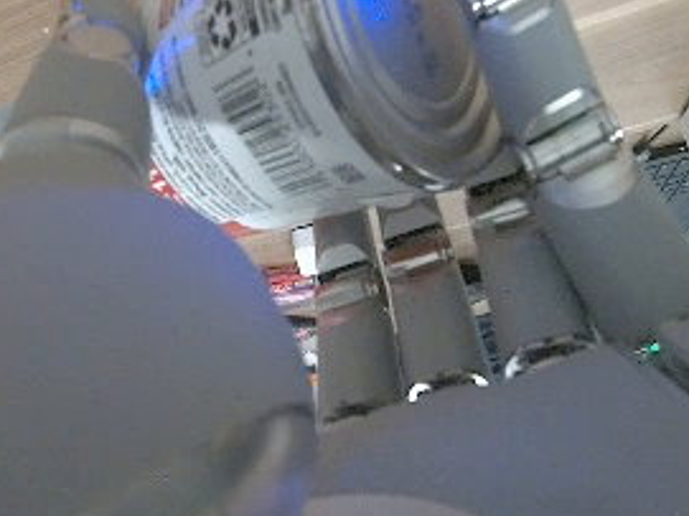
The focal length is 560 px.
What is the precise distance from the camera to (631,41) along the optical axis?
38.9 cm

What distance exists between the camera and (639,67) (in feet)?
1.377

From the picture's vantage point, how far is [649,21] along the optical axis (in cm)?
37.3

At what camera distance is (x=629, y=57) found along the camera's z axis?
15.96 inches

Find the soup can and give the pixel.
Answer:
[306,39]
